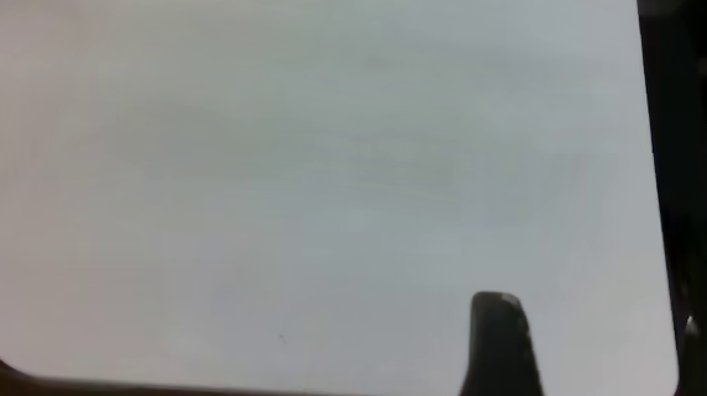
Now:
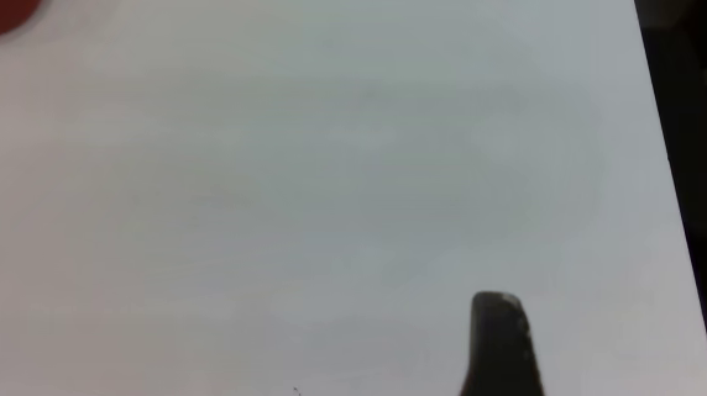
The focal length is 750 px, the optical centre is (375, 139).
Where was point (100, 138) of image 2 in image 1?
[110, 82]
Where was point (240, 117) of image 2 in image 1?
[246, 72]
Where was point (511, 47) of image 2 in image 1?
[512, 23]
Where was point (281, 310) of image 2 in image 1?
[273, 258]
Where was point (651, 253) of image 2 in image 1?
[628, 230]
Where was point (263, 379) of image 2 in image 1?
[253, 320]
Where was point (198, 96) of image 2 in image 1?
[206, 49]
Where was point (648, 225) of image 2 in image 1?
[627, 203]
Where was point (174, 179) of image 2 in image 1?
[179, 127]
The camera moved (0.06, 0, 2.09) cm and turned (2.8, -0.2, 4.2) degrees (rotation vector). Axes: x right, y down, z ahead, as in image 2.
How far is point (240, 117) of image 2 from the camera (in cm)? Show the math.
Match in image 1: (246, 72)
Lens distortion: small
Corrected for the turn = (246, 72) rotated by (-2.8, 0.2, -4.2) degrees = (246, 118)
Parallax in x = 246 − 240 = 6 px, too small to triangulate
Depth ≈ 51.8 cm
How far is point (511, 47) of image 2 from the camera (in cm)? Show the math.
Match in image 1: (512, 23)
Lens distortion: small
Corrected for the turn = (512, 23) rotated by (-2.8, 0.2, -4.2) degrees = (506, 50)
Parallax in x = 506 − 511 = -5 px, too small to triangulate
Depth ≈ 55.1 cm
